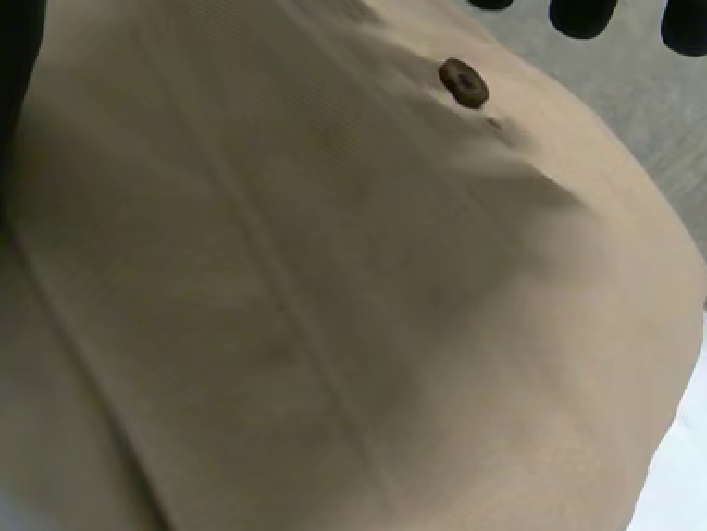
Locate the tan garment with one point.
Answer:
[328,317]

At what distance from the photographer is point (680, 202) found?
66.6 centimetres

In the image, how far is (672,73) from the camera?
67.7 cm

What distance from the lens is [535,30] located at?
0.762 meters

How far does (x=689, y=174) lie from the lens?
26.09 inches

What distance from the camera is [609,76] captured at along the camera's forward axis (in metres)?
0.713

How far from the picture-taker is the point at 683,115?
668mm
